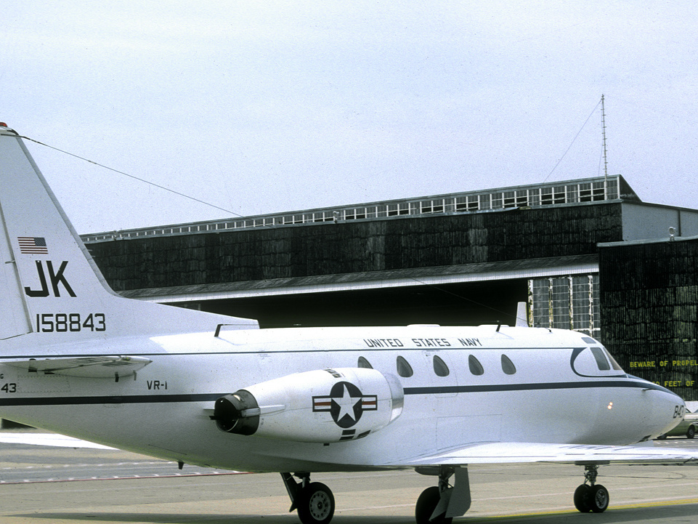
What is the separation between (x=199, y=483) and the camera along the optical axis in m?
27.8

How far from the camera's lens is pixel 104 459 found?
39.4 metres

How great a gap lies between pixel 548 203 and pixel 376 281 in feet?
47.0

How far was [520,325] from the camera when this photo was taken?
2208 centimetres

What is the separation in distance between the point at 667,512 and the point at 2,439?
1204cm

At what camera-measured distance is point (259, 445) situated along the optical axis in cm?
1620

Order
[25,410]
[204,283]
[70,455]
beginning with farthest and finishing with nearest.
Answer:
[204,283]
[70,455]
[25,410]

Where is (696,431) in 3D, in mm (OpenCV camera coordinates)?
(17572, 8552, 57006)

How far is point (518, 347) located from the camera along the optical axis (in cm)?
1937

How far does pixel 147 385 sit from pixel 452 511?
4893 millimetres

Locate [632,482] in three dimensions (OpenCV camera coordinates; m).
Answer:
(6.89, 5.37, 27.40)

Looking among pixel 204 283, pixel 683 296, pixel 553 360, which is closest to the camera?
pixel 553 360

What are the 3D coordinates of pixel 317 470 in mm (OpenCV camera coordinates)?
(-480, 3130, 16838)

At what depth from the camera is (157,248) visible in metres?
77.7

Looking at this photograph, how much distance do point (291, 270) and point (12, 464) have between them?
36.8m

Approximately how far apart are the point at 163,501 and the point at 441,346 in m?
8.03

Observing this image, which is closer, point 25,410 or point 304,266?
point 25,410

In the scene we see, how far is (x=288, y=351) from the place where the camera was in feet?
55.3

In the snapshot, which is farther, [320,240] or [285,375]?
[320,240]

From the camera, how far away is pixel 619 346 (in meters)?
65.3

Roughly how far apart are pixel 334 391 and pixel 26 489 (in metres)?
13.4

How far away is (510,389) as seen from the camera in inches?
739

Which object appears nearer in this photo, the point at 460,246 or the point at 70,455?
the point at 70,455
